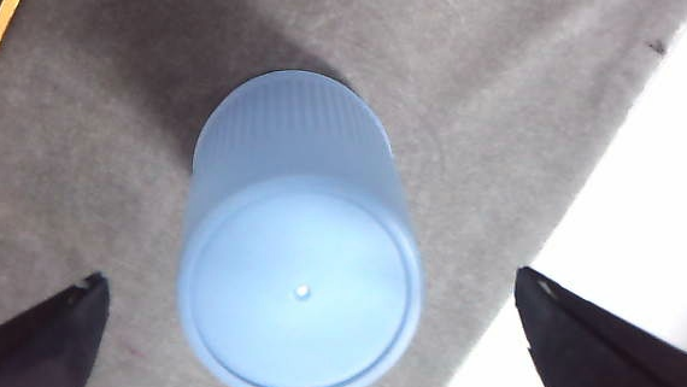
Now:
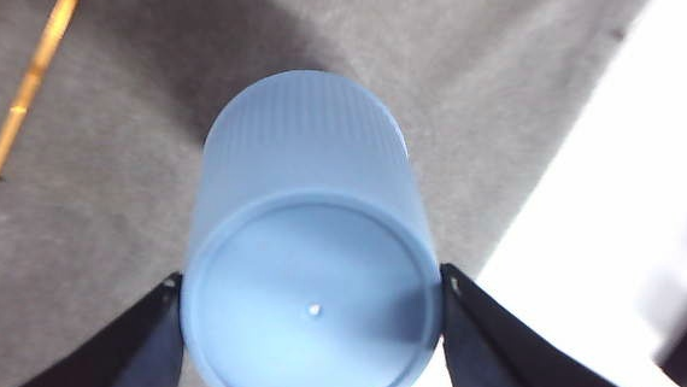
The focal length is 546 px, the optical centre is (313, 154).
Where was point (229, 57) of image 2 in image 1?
[204, 67]
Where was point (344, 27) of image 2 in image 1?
[339, 34]
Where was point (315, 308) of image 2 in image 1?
moved
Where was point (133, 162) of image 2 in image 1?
[89, 189]
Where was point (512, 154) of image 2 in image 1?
[533, 185]
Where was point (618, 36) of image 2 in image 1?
[658, 50]
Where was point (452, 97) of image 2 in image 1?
[465, 117]
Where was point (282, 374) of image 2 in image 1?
moved
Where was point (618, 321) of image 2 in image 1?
hidden
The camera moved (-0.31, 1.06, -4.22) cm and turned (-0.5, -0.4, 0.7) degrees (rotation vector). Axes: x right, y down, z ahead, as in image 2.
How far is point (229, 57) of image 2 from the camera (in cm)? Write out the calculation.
Match in image 1: (204, 67)
Lens distortion: small
Without the rotation = (204, 67) rotated by (0.5, 0.4, -0.7) degrees = (207, 64)
Parallax in x = 207 − 229 = -22 px
Pixels from centre = 207 − 313 = -106 px
Depth = (focal length × move right − pixels from centre × move ahead) / parallax = (546 × (-0.31) − (-106) × (-4.22)) / (-22) = (-169.26 − 447.32) / (-22) = -616.58 / (-22) = 28.0 cm
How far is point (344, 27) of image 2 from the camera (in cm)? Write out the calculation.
Match in image 1: (339, 34)
Lens distortion: small
Without the rotation = (339, 34) rotated by (0.5, 0.4, -0.7) degrees = (341, 29)
Parallax in x = 341 − 344 = -3 px, too small to triangulate
Depth by eye ≈ 28.1 cm
